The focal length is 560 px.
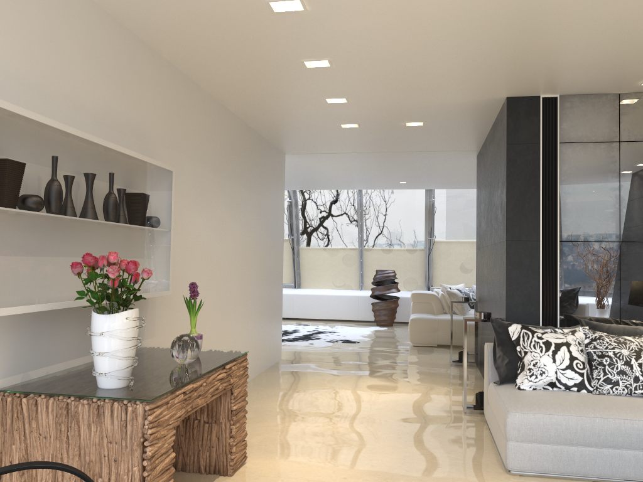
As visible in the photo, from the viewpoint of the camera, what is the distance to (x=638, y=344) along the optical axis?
162 inches

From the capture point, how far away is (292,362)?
7.59 metres

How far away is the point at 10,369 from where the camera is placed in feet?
8.76

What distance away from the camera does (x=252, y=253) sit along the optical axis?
643 centimetres

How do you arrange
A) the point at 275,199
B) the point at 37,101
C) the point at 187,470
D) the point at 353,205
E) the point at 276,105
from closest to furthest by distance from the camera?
the point at 37,101 < the point at 187,470 < the point at 276,105 < the point at 275,199 < the point at 353,205

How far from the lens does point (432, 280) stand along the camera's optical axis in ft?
42.7

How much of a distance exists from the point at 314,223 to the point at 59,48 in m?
10.3

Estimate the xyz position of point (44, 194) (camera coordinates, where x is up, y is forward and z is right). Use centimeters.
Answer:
(22, 265, -132)

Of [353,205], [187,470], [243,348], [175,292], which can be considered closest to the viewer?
[187,470]

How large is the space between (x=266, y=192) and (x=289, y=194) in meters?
5.84

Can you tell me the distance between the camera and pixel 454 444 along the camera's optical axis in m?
4.23

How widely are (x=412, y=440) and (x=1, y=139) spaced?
3.45 m

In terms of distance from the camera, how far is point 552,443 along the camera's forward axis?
141 inches

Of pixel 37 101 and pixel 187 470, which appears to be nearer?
pixel 37 101

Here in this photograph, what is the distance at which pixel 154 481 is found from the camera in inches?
98.1

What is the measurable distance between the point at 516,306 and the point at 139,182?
3.37 metres

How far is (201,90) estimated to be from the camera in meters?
4.92

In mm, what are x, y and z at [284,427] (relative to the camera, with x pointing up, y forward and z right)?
(-1542, 4611, -304)

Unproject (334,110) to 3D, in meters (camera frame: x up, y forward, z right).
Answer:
(1.32, 5.60, 0.13)

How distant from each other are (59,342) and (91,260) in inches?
28.4

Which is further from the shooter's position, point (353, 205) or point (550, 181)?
point (353, 205)

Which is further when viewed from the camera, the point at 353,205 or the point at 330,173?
the point at 353,205

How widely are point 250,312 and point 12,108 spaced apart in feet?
13.9
